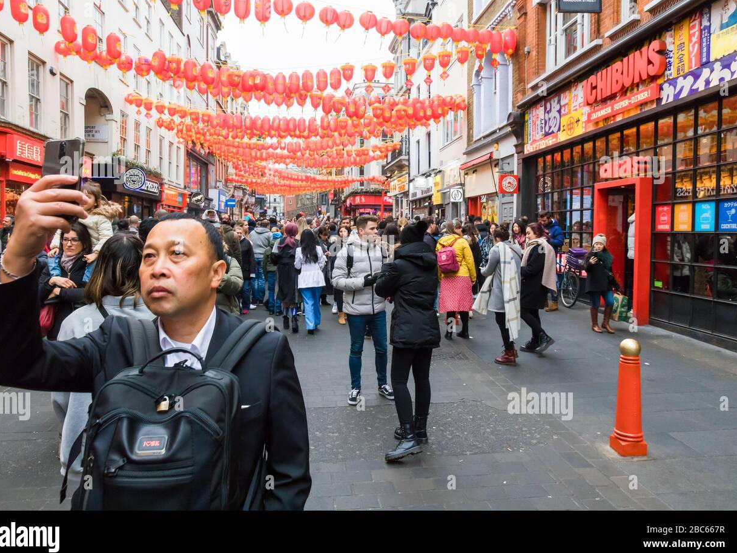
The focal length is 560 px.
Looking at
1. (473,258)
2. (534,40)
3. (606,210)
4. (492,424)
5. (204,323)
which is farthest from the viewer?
(534,40)

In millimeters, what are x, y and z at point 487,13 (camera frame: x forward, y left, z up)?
(18981, -4028, 8897)

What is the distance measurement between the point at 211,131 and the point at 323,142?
4.52 m

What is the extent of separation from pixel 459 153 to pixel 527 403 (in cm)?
1921

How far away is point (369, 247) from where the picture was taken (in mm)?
6582

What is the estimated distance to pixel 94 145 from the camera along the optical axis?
21.0 m

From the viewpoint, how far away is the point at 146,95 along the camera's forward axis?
25649 millimetres

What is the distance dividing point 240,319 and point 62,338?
245cm

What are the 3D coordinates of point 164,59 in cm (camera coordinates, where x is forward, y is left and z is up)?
(1363, 498, 529)

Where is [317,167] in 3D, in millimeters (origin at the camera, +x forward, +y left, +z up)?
(27504, 2499, 5350)

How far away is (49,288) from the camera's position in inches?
177

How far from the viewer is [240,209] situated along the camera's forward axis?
5907cm

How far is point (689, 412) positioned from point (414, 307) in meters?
3.20

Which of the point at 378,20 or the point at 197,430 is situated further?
the point at 378,20

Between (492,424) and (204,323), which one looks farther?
(492,424)

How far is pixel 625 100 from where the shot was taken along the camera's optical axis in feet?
35.5

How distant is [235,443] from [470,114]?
71.2 feet

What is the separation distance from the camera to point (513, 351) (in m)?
7.88

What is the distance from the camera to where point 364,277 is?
244 inches

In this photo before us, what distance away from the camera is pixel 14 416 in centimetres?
583
